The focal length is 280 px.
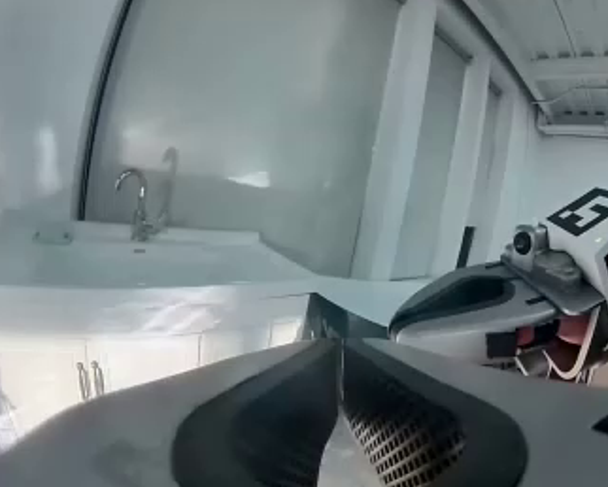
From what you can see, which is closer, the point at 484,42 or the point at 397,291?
the point at 397,291

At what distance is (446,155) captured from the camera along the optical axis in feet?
7.35

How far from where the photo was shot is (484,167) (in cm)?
267.3

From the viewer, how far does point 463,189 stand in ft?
7.48

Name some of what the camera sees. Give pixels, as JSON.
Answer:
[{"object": "faucet", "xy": [138, 199]}]

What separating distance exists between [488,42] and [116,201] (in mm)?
3113

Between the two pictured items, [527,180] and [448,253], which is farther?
[527,180]

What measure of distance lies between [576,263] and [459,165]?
8.358 ft

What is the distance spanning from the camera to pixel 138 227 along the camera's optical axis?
3.191 ft

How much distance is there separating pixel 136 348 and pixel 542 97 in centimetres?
447.8

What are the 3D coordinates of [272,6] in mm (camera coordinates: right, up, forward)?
(-185, 1186, 1148)

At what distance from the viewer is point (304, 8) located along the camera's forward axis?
4.045 ft

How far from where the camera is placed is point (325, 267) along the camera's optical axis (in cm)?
177.9

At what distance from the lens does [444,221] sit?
2394mm

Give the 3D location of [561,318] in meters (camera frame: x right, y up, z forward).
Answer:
(0.167, -0.056, 0.145)

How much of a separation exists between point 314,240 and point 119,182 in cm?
109.0

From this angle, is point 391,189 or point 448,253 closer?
point 391,189

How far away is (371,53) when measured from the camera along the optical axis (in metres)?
1.55
